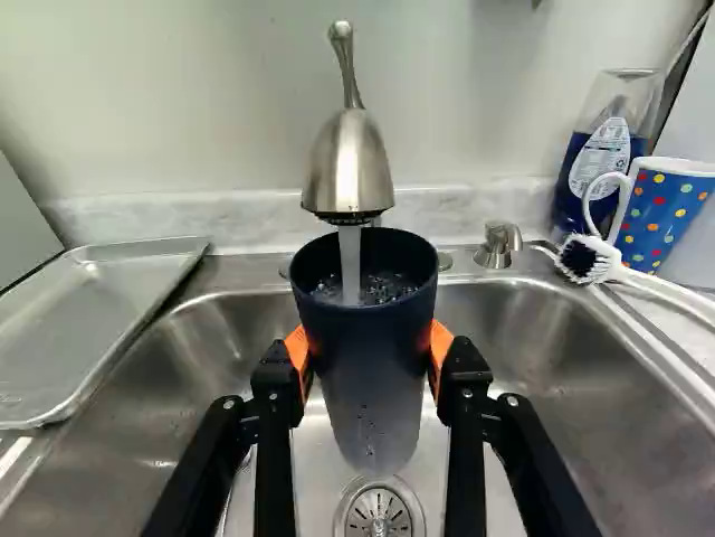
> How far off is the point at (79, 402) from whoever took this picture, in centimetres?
roughly 21.6 cm
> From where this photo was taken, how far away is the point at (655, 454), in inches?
roughly 9.4 in
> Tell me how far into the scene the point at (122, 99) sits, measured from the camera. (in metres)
roughly 0.356 m
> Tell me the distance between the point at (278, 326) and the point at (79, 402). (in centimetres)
roughly 20.2 cm
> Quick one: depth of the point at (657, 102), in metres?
roughly 0.330 m
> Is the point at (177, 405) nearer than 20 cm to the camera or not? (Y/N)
N
